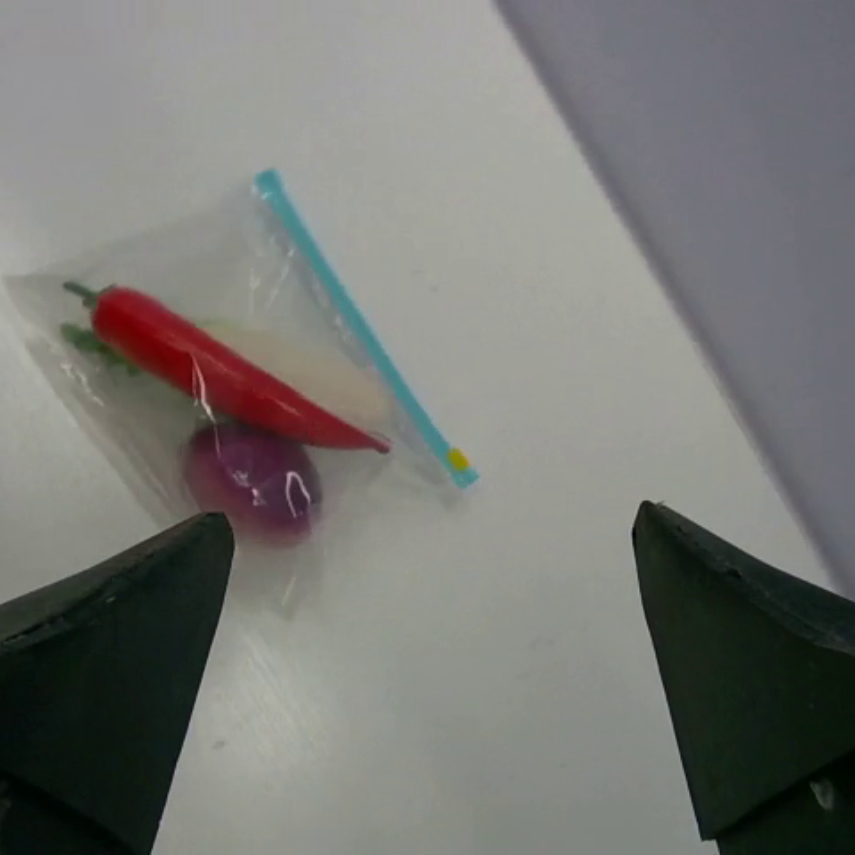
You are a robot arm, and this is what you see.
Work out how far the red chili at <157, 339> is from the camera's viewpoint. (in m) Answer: It's 0.348 meters away.
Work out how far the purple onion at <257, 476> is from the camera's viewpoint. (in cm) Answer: Around 38.8 centimeters.
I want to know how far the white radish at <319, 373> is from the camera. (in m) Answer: I'd estimate 0.436 meters.
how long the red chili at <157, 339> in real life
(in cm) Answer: 17.1 centimeters, roughly.
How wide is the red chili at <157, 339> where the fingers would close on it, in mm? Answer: Approximately 31 millimeters.
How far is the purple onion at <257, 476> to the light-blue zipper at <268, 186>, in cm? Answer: Close to 19.1 centimeters.
